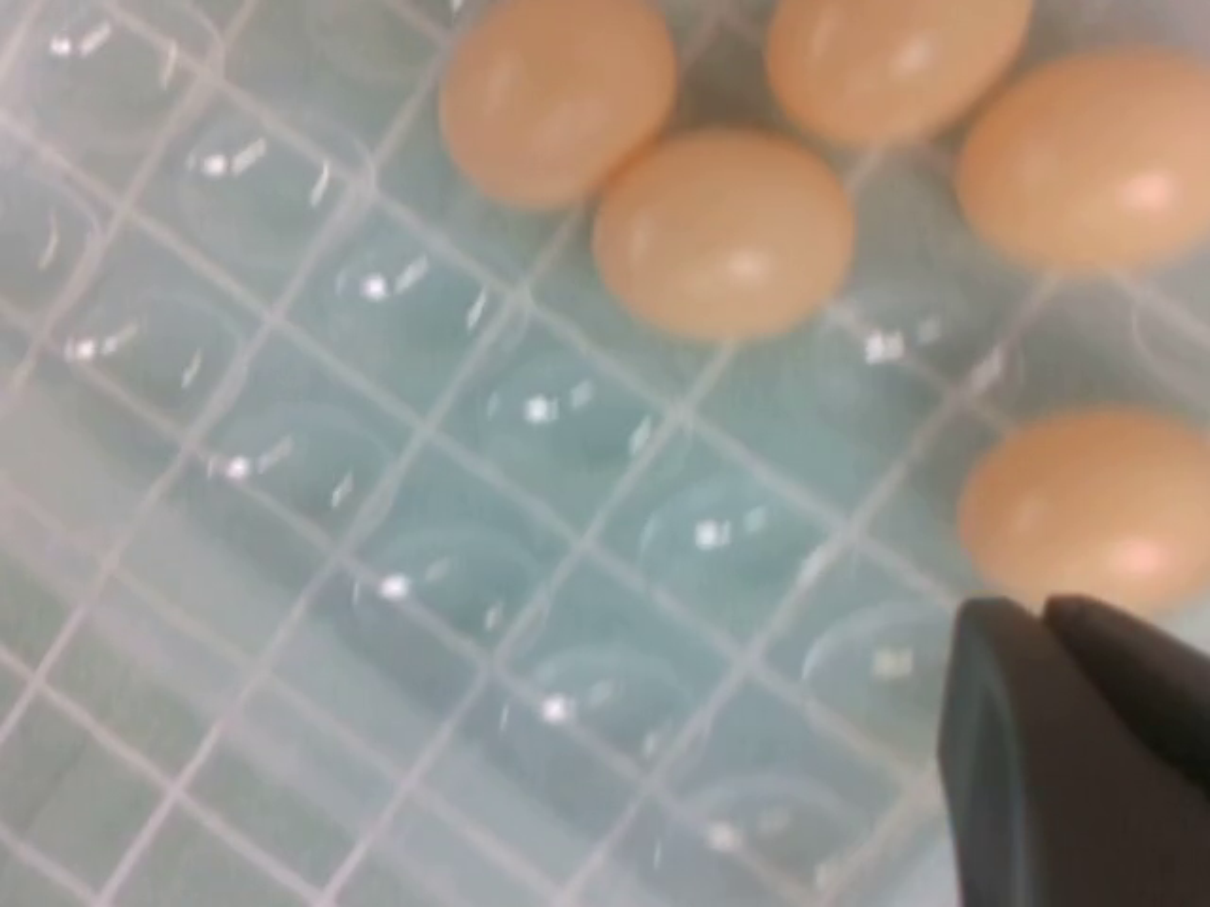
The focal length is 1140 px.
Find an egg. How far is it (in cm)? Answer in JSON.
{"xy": [560, 85], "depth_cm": 22.6}
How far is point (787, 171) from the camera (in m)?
0.22
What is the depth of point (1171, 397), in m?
0.24
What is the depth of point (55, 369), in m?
0.30
